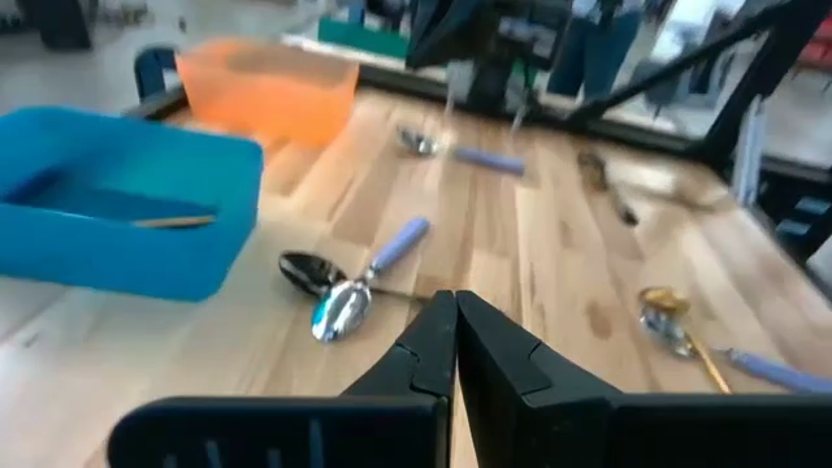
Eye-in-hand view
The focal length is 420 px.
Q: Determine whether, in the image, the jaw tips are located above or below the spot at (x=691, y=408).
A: above
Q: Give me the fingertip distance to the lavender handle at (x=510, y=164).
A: ~0.44 m
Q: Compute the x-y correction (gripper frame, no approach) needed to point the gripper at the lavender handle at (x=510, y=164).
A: right 0.10 m / down 0.04 m
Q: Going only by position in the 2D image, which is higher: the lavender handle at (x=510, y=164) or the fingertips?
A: the lavender handle at (x=510, y=164)
